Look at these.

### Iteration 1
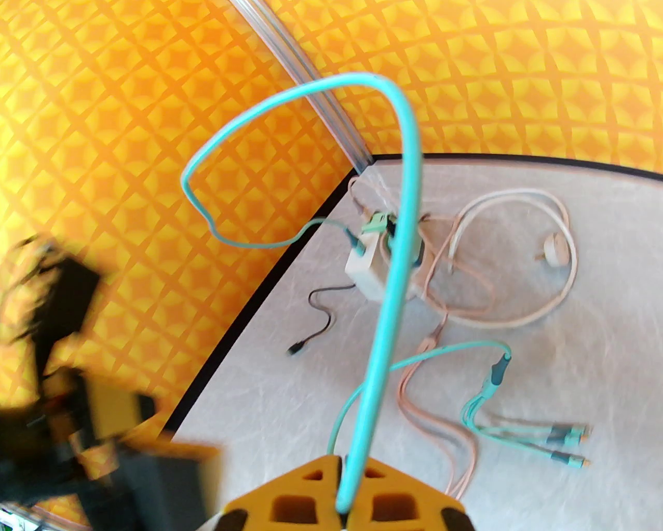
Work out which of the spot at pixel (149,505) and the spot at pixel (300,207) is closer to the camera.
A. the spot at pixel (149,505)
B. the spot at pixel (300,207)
A. the spot at pixel (149,505)
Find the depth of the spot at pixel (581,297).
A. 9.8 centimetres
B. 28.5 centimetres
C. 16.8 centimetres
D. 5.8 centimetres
B. 28.5 centimetres
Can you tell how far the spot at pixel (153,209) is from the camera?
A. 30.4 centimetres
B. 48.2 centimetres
B. 48.2 centimetres

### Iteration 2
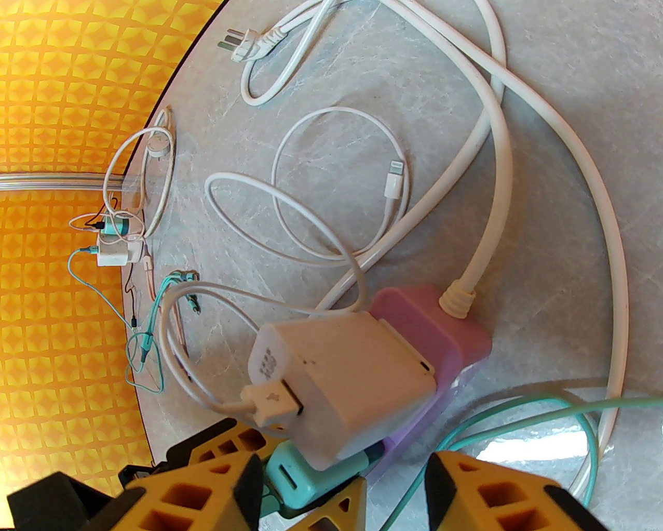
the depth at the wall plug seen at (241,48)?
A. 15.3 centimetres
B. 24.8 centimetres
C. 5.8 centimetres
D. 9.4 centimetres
B. 24.8 centimetres

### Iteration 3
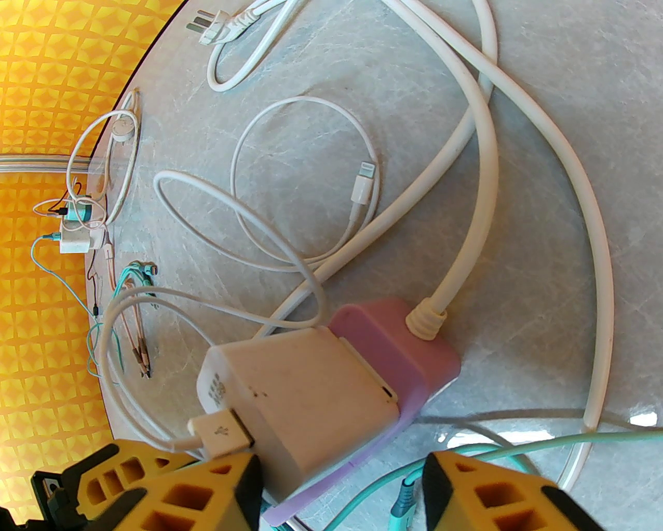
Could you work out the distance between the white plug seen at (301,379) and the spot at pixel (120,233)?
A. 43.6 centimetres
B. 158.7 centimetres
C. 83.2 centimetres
A. 43.6 centimetres
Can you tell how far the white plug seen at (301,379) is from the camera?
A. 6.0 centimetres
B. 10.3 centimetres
B. 10.3 centimetres
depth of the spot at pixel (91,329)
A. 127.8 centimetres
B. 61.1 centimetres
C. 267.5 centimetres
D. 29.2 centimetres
B. 61.1 centimetres
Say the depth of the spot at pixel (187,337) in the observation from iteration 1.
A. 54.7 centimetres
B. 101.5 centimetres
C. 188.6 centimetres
A. 54.7 centimetres
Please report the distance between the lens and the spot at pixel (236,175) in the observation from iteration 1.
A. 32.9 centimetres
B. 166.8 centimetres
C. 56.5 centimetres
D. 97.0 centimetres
C. 56.5 centimetres
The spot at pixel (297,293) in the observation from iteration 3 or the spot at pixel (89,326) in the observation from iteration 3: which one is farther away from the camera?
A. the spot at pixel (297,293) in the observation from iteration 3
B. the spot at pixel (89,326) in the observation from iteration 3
B. the spot at pixel (89,326) in the observation from iteration 3
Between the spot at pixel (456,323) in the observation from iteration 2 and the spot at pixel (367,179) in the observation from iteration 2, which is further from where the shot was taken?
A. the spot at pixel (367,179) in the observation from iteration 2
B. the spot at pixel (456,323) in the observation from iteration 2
A. the spot at pixel (367,179) in the observation from iteration 2
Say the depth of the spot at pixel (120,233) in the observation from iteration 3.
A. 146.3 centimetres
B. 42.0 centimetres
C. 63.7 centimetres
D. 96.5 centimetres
B. 42.0 centimetres
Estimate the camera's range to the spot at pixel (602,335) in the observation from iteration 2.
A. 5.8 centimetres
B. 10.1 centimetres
B. 10.1 centimetres
